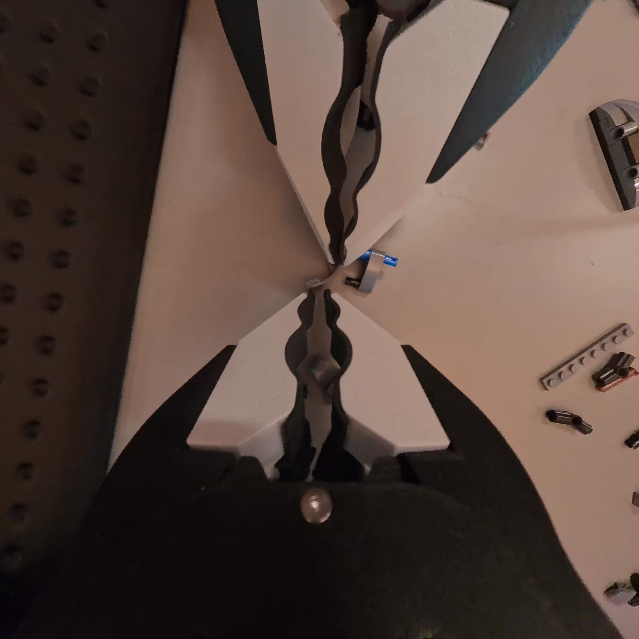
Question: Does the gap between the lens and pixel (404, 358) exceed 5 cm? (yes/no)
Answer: Yes

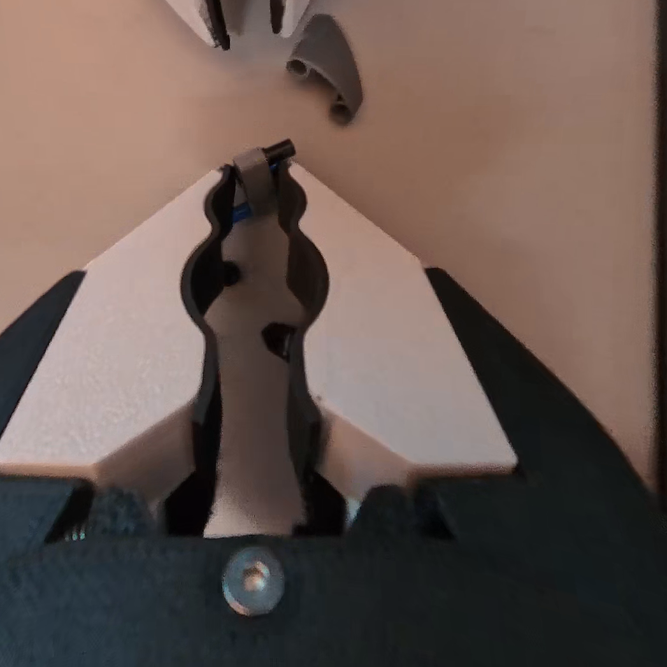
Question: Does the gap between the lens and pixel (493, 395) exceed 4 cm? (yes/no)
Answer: Yes

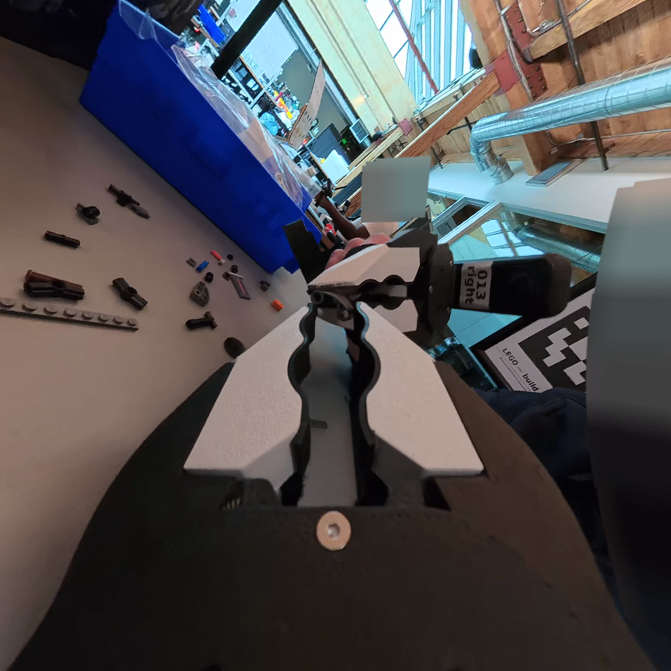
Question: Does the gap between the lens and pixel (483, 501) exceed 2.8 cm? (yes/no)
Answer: Yes

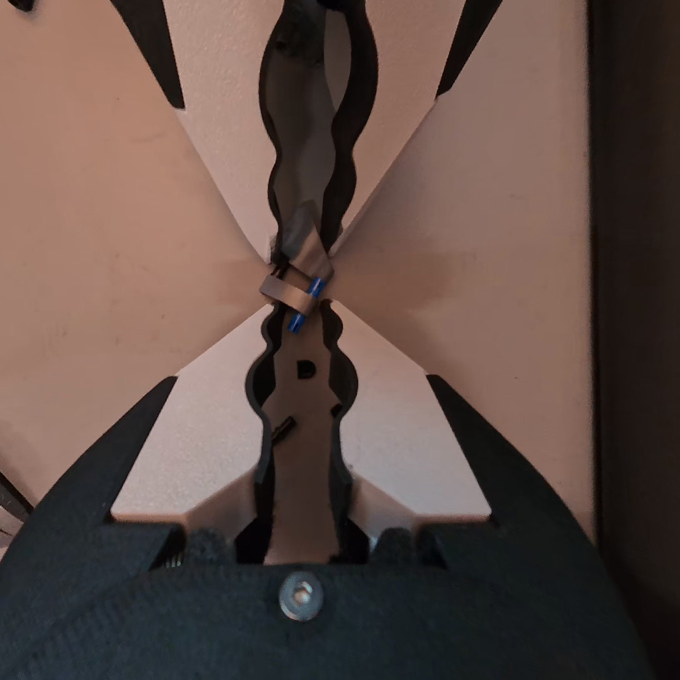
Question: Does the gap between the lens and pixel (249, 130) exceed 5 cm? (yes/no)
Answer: Yes

